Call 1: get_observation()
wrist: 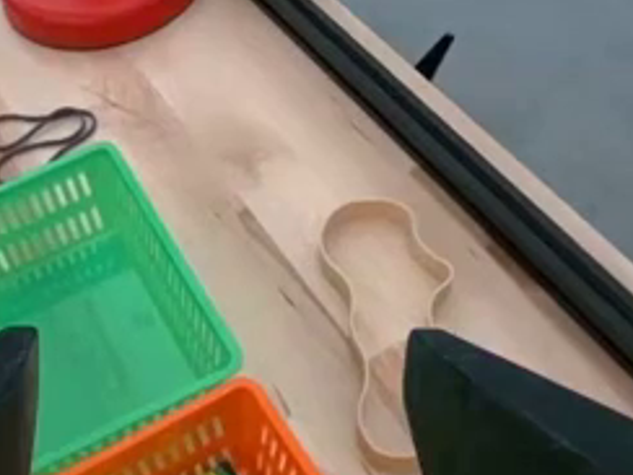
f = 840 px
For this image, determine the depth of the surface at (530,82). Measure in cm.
177.2
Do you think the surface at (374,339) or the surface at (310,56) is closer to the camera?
surface at (374,339)
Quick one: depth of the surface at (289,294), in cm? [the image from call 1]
44.3
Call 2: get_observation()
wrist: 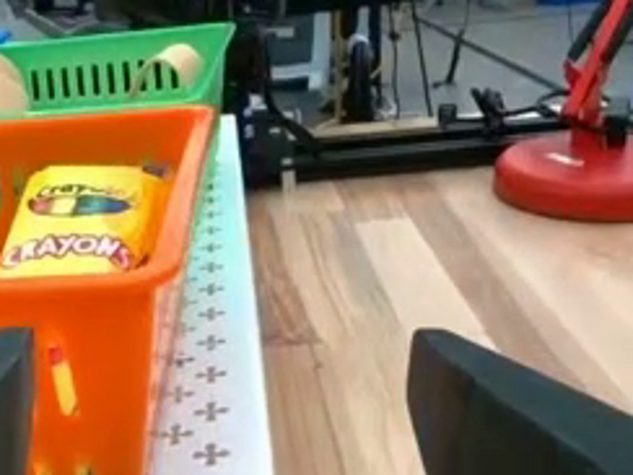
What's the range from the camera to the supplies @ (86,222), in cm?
19.3
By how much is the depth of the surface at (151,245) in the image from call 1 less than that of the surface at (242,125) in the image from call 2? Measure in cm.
33.6
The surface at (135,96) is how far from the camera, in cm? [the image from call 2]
31.6
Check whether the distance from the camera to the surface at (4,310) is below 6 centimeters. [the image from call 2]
no
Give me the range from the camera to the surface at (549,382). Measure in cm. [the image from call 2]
9.3
